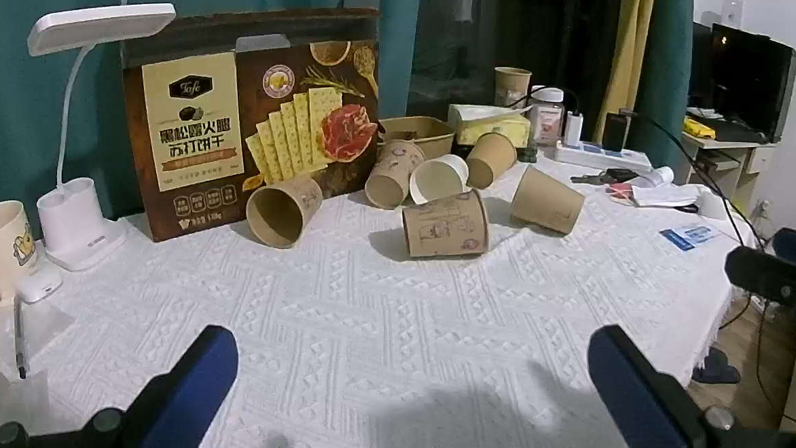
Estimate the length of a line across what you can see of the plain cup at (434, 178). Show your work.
True size ≈ 8.1 cm
Opposite edges: (409, 186), (468, 169)
Size in the image = √((468 - 409)² + (186 - 169)²) = 61 px
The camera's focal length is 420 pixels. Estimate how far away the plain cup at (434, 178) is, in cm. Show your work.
Depth = focal length × true size / size in the image = 420 × 8.1 / 61 = 55.8 cm
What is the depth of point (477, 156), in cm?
60.5
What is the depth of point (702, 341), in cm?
33.9
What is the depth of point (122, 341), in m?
0.298
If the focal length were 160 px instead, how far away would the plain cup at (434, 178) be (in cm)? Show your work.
Depth = focal length × true size / size in the image = 160 × 8.1 / 61 = 21.2 cm
